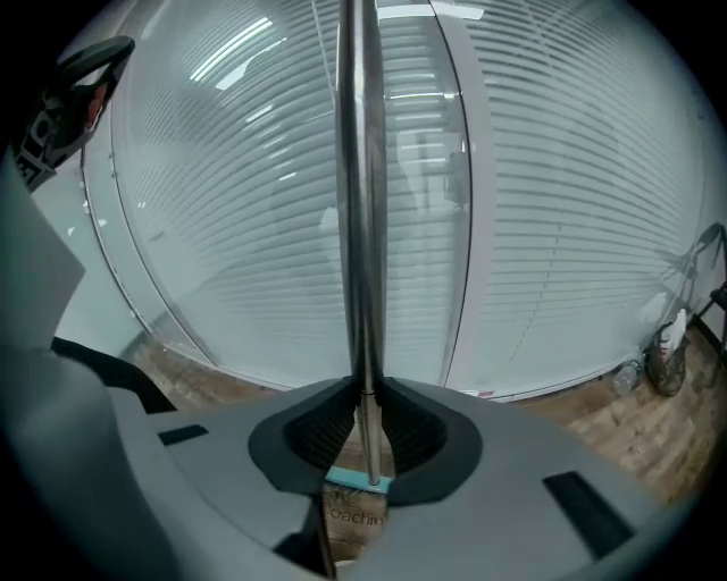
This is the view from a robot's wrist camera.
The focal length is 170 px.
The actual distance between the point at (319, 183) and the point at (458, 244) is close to 0.213 m.
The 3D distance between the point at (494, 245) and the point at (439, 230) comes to 0.089 m.
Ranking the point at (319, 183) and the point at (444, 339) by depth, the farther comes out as the point at (444, 339).
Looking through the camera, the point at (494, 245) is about 0.211 m away.
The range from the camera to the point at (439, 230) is 0.219 m.
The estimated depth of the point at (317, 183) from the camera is 0.212 m.
